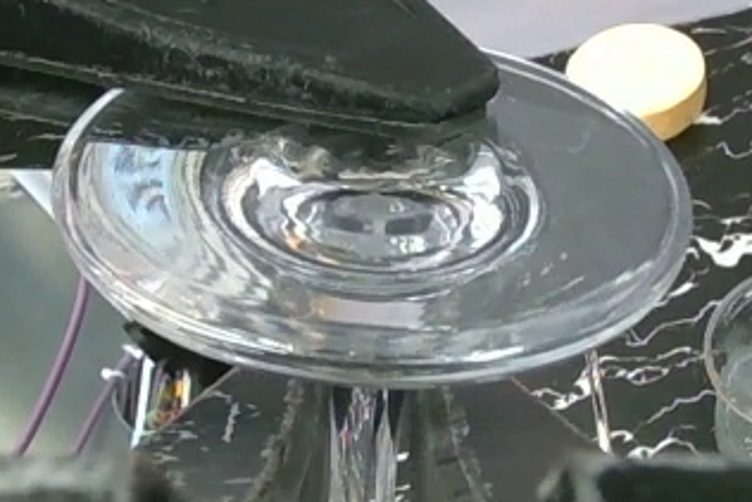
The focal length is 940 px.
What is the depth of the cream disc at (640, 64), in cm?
77.2
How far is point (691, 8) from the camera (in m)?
0.837
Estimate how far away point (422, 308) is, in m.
0.085
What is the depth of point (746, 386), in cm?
26.9
